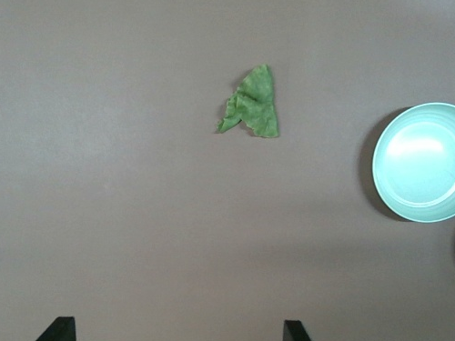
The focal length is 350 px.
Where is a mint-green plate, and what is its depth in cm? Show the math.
Position in the image: (432, 152)
Endpoints: (431, 103), (431, 222)
Apparent span = 222 - 103 = 119 px
Actual span ≈ 19.9 cm
Depth = focal length × actual span / apparent span = 350 × 19.9 / 119 = 58.5 cm
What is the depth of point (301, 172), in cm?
60.6
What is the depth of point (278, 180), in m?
0.61
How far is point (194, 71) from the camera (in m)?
0.58
